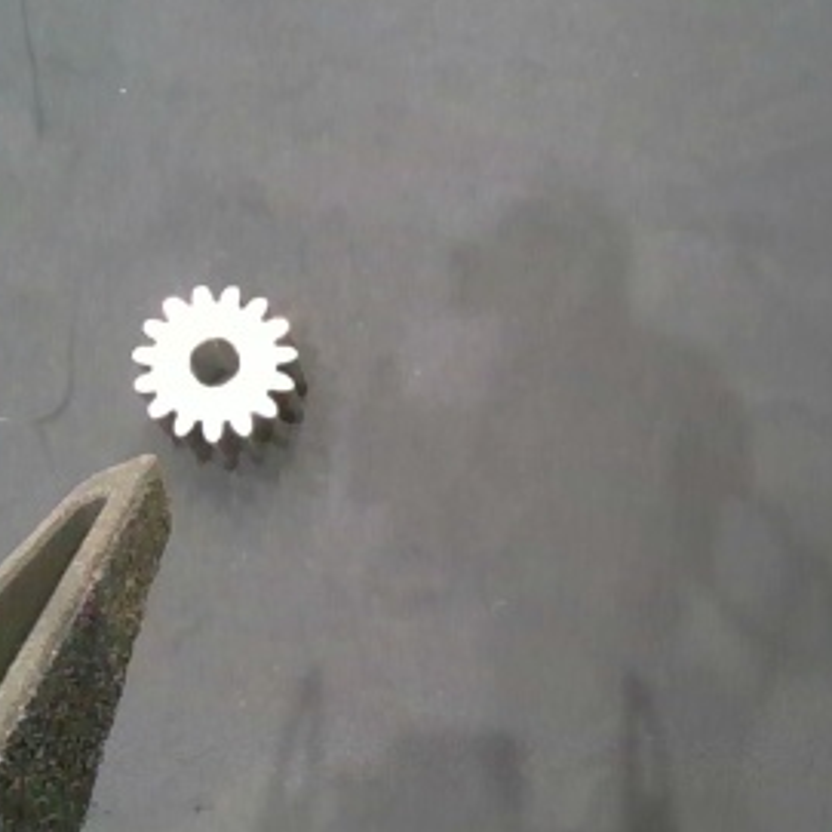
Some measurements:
gripper opening for the smaller gear @ (x=222, y=366): 2in
